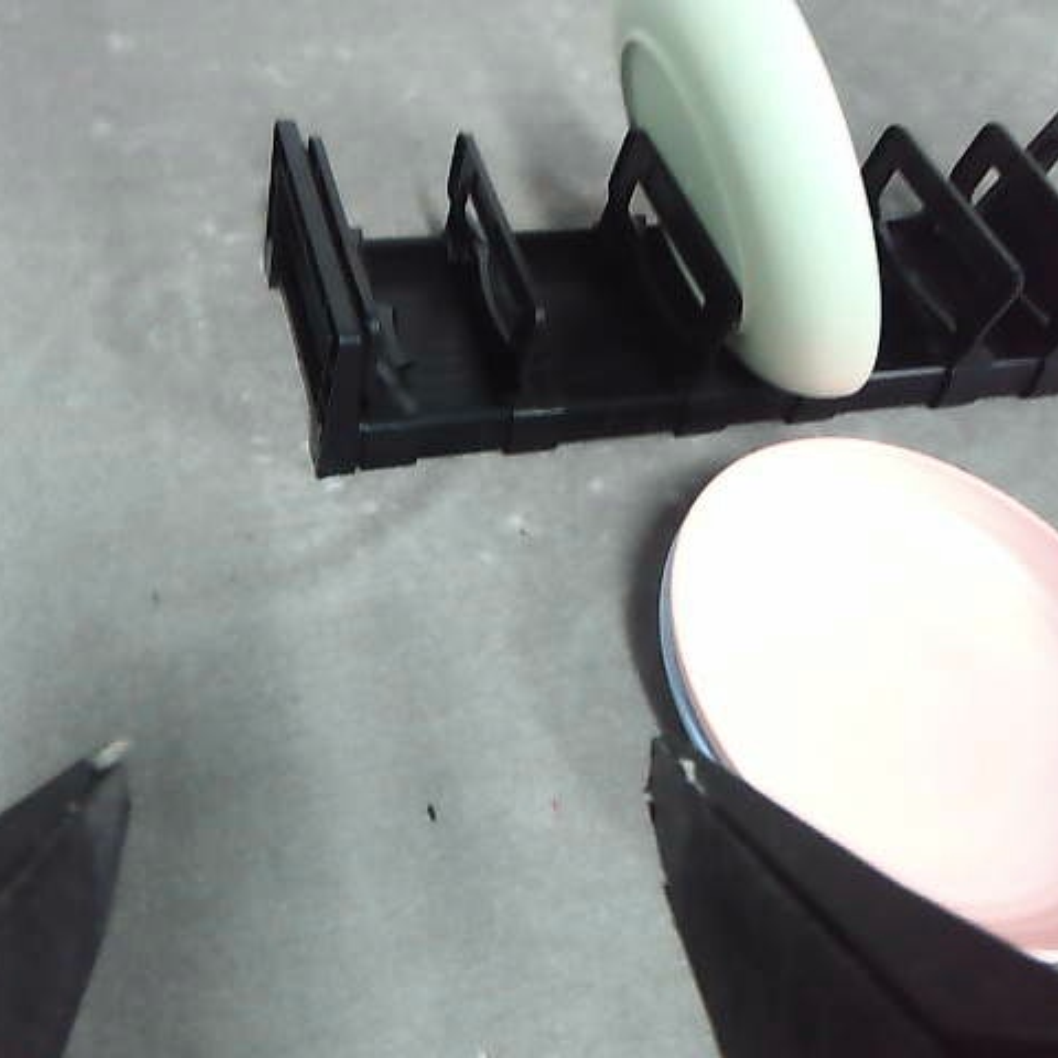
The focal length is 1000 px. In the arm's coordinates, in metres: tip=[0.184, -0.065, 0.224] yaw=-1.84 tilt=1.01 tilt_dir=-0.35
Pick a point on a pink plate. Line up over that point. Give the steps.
Pink plate: pixel (893, 664)
Where the gripper would land: below the image
Gap right in the image ≈ 0.219 m
Gap up in the image ≈ 0.141 m
Image right, in the arm's axes = (cos(yaw), sin(yaw)) = (cos(-1.84), sin(-1.84)) = (-0.266, -0.964)
Image up, in the arm's axes = (-sin(yaw), cos(yaw)) = (0.964, -0.266)
Move = gap right * image right + gap up * image up = 0.219 * (-0.266, -0.964) + 0.141 * (0.964, -0.266) = (0.078, -0.249) m
Target = tip + move = (0.184, -0.065) + (0.078, -0.249) = (0.262, -0.314) m
Length of the move = sqrt(0.078^2 + (-0.249)^2) = 0.261 m
Lined up to begin with (within 0.02 m)? 0.261 >= 0.02, so no
